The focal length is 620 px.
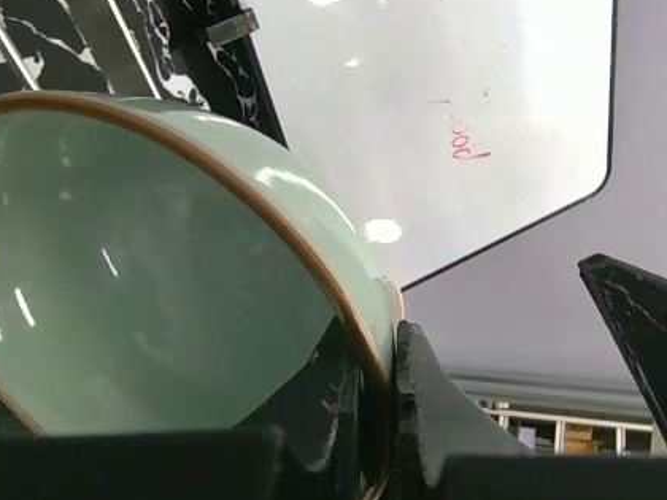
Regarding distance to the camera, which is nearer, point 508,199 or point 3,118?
point 3,118

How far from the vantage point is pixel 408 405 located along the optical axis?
90mm

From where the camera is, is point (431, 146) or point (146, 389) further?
point (431, 146)

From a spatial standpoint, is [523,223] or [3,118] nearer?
[3,118]

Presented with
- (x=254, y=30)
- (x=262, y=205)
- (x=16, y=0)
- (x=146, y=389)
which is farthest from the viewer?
(x=254, y=30)

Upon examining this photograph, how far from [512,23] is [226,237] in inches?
15.09

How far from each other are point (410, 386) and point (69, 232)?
89mm

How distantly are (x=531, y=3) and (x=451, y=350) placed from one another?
0.51 metres

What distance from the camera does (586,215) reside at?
63.1 centimetres

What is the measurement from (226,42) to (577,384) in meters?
0.64

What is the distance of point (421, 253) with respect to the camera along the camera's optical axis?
54.2 cm

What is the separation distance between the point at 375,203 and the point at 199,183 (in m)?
0.36

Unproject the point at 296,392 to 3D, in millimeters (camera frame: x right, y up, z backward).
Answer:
(-5, -22, -95)

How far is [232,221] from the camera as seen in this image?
0.14 meters

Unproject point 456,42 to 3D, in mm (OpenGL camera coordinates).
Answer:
(90, 152, -445)

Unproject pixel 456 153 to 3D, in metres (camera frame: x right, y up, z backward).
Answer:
(0.101, 0.079, -0.499)

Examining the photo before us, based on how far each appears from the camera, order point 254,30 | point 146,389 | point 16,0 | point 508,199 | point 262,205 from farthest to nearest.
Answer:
point 508,199, point 254,30, point 16,0, point 146,389, point 262,205

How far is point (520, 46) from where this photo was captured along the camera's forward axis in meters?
0.47

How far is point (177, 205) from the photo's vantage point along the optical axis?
5.68 inches

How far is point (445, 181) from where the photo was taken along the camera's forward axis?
50.9 centimetres

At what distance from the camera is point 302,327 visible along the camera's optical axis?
15.3 cm

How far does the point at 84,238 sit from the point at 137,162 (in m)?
0.02

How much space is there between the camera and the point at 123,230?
5.81 inches
